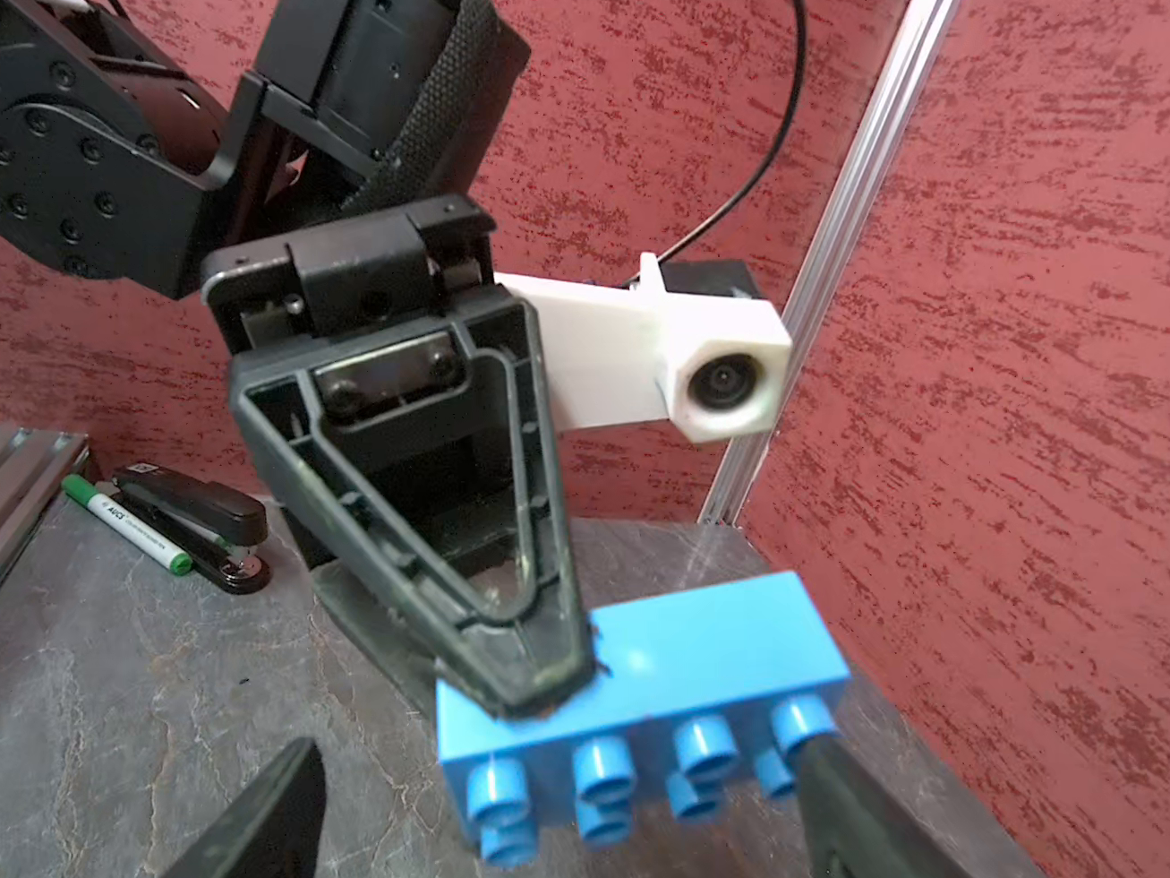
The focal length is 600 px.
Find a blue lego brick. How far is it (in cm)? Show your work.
Pixel: (724, 671)
Edge pixels: (443, 769), (845, 663)
Size in pixels = √((845 − 443)² + (769 − 663)²) = 416 px
Physical size ≈ 6.3 cm
Distance = focal length × physical size / size in pixels = 600 × 6.3 / 416 = 9.1 cm
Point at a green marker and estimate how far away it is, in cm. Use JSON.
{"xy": [80, 488], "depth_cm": 48.2}
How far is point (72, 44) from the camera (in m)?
0.158
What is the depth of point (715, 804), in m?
0.098
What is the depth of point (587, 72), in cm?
55.3
